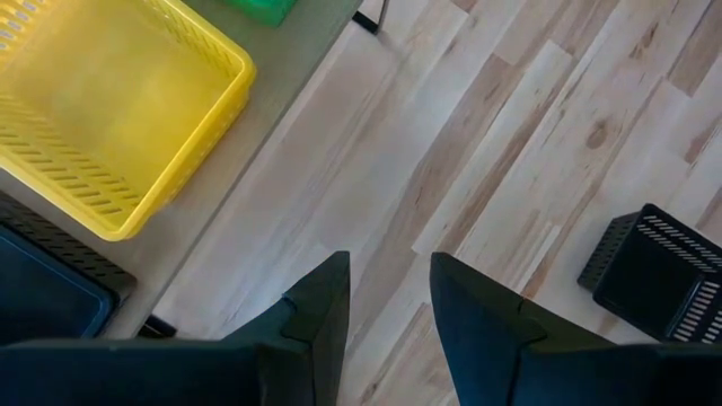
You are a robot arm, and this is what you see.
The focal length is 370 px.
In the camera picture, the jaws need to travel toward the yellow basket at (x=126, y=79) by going up.
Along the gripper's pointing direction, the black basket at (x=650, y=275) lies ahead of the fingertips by 10.6 inches.
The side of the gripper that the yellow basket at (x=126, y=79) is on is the left.
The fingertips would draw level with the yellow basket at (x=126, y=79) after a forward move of 6.1 inches.
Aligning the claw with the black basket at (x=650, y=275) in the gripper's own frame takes 12.6 inches right and 6.4 inches down.
